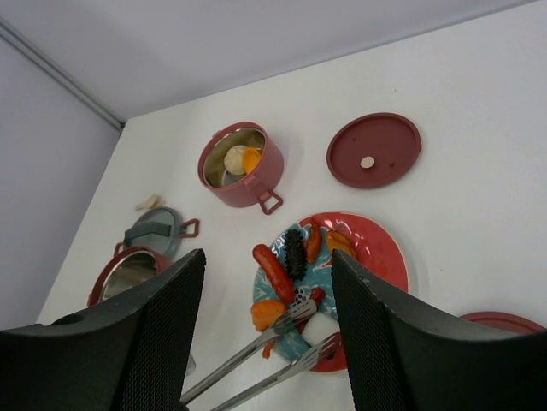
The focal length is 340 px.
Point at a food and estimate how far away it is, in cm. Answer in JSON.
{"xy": [274, 270], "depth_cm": 46.6}
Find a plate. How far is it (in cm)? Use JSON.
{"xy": [379, 253], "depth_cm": 43.2}
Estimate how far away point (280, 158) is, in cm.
60.0
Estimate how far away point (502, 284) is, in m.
0.369
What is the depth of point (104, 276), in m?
0.548
